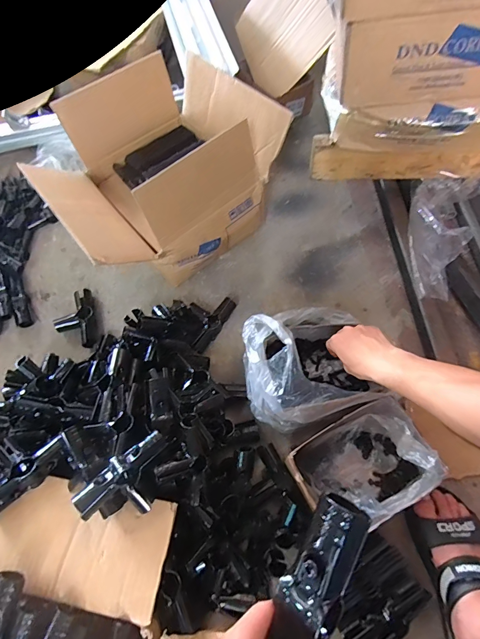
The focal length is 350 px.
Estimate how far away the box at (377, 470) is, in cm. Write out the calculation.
Edges: (310, 503), (419, 432)
Real size ≈ 21.1 cm
Size in the image = √((419 − 310)² + (503 − 432)²) = 130 px
Distance = focal length × real size ÷ size in the image = 350 × 21.1 ÷ 130 = 56.8 cm
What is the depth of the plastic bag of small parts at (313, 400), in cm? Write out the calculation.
Edges: (244, 367), (357, 323)
Real size ≈ 22.2 cm
Size in the image = √((357 − 244)² + (367 − 323)²) = 121 px
Distance = focal length × real size ÷ size in the image = 350 × 22.2 ÷ 121 = 64.2 cm
